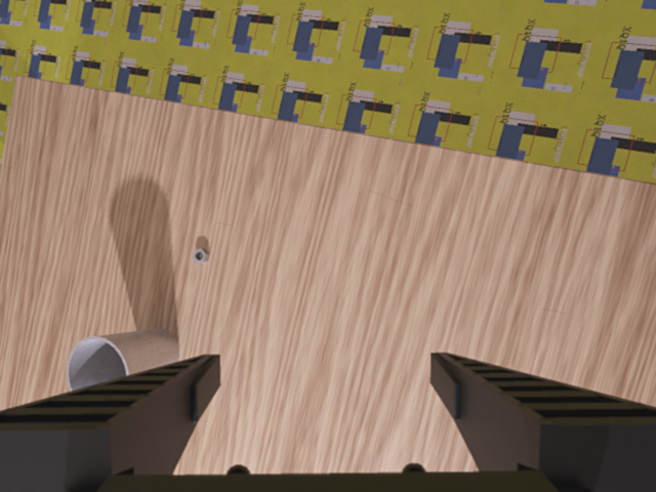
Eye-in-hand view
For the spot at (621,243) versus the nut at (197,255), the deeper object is the nut at (197,255).
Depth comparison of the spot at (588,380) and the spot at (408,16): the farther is the spot at (408,16).
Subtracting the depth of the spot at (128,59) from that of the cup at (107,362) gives -116 centimetres.
